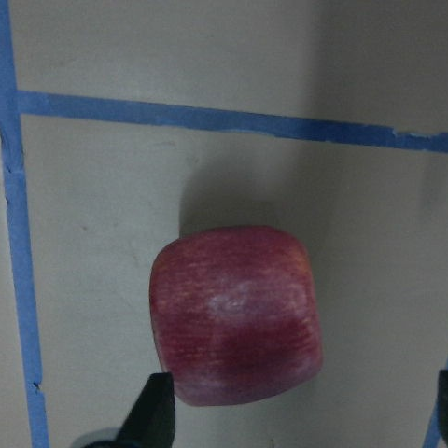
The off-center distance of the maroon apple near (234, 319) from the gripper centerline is 2.5 cm left.
